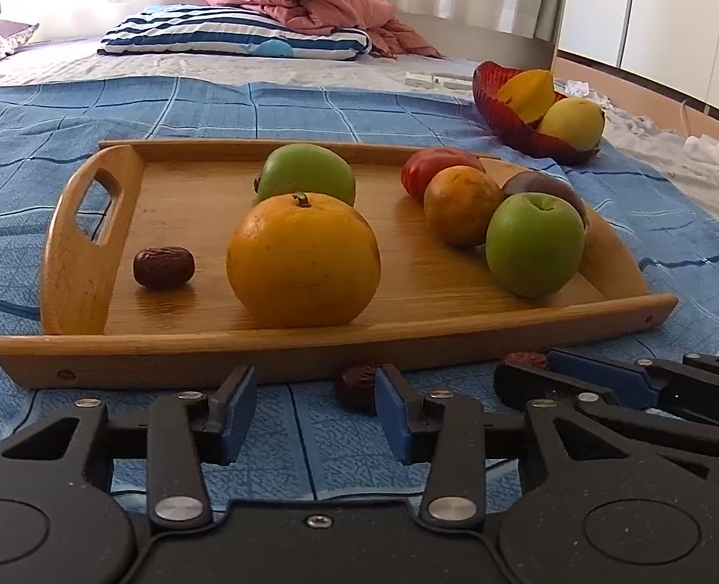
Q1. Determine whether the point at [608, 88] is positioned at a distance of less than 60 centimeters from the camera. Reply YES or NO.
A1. NO

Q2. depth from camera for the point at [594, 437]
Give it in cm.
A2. 8.2 centimeters from the camera.

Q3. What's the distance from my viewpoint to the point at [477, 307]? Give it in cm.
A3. The depth is 25.0 centimeters.

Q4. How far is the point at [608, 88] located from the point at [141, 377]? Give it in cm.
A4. It comes to 167.3 centimeters.

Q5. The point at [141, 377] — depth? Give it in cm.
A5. Maybe 16.4 centimeters.

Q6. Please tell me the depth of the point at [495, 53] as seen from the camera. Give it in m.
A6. Somewhere near 1.705 meters.

